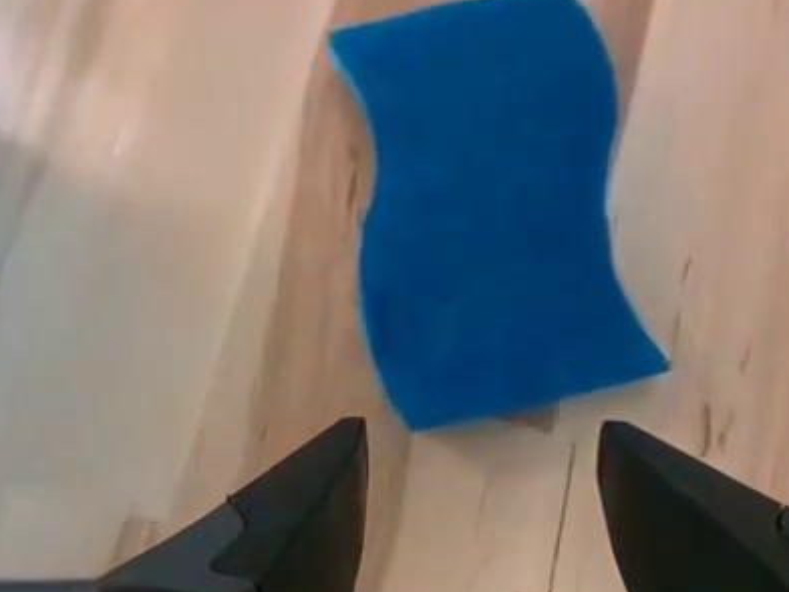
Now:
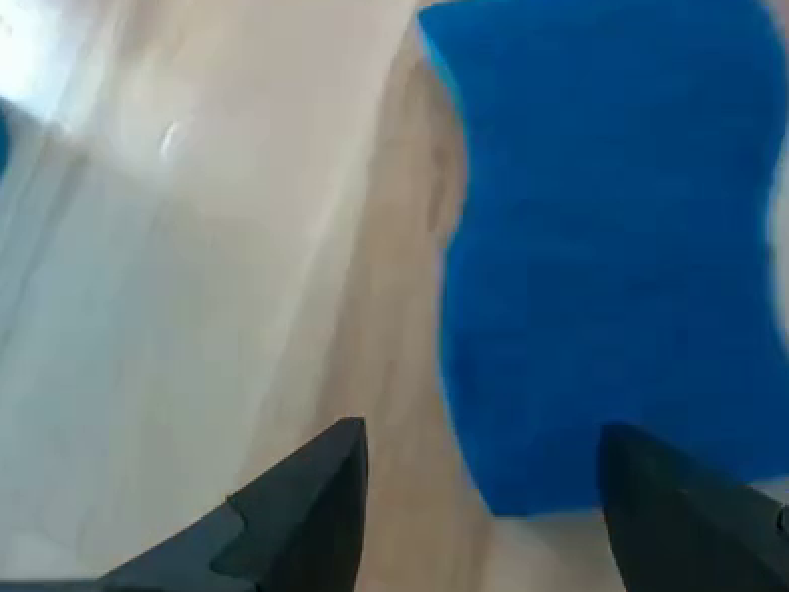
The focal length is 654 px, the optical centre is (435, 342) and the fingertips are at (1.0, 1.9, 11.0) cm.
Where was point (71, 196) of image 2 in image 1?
[33, 196]
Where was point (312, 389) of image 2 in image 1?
[260, 344]
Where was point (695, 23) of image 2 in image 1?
[547, 41]
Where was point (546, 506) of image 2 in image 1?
[451, 419]
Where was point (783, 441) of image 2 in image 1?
[619, 355]
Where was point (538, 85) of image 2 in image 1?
[429, 93]
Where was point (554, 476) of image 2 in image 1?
[455, 393]
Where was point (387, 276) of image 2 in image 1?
[314, 250]
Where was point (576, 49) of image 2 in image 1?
[457, 64]
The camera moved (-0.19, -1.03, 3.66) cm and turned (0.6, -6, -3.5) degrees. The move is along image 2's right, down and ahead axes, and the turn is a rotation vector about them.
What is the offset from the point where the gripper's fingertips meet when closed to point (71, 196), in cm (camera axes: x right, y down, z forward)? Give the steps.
In image 1: (33, 196)
Lens distortion: small
Corrected for the turn = (33, 196) rotated by (-0.6, 6, 3.5) degrees = (131, 190)
Parallax in x = 131 - 71 = 60 px
Pixels from centre = 131 - 435 = -304 px
Depth = (focal length × move right - pixels from centre × move ahead) / parallax = (654 × (-0.19) - (-304) × 3.66) / 60 = (-124.26 - (-1112.64)) / 60 = 988.38 / 60 = 16.5 cm
Right of the camera = (x - centre x) × depth / focal length = (71 - 435) × 16.5 / 654 = -9.2 cm
Down from the camera = (y - centre y) × depth / focal length = (196 - 342) × 16.5 / 654 = -3.7 cm
Offset = (right, down, depth) - fingertips = (-9.2, -3.7, 16.5) - (1.0, 1.9, 11.0) = (-10.2, -5.6, 5.5) cm
Between the fingers? no
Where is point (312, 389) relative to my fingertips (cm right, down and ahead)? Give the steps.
In image 1: (260, 344)
Lens distortion: small
Corrected for the turn = (260, 344) rotated by (-0.6, 6, 3.5) degrees = (332, 342)
Parallax in y = 342 - 389 = -47 px
Pixels from centre = 342 - 342 = 0 px
Depth = (focal length × move down - pixels from centre × move ahead) / parallax = (654 × (-1.03) - 0 × 3.66) / (-47) = (-673.62 - 0) / (-47) = -673.62 / (-47) = 14.3 cm
Right of the camera = (x - centre x) × depth / focal length = (312 - 435) × 14.3 / 654 = -2.7 cm
Down from the camera = (y - centre y) × depth / focal length = (389 - 342) × 14.3 / 654 = 1.0 cm
Offset = (right, down, depth) - fingertips = (-2.7, 1.0, 14.3) - (1.0, 1.9, 11.0) = (-3.7, -0.9, 3.3) cm
Between the fingers? no
